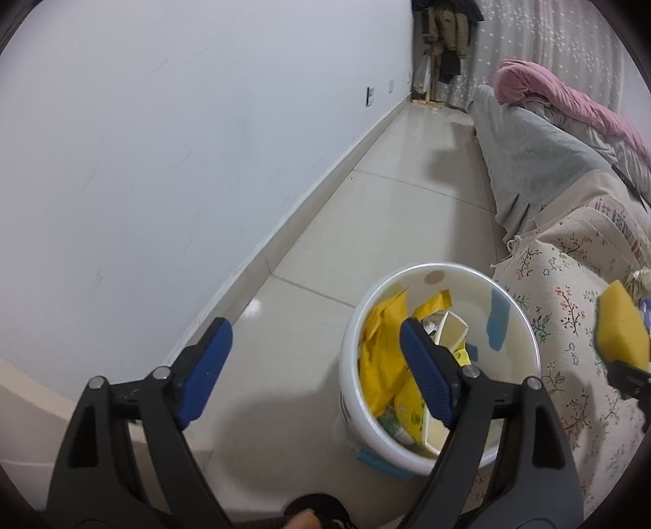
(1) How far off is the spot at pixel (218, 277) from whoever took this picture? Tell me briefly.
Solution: About 450 mm from the camera.
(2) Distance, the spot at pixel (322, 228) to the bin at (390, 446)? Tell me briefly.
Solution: Straight line: 637 mm.
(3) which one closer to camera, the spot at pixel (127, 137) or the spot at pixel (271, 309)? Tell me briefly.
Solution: Closer: the spot at pixel (127, 137)
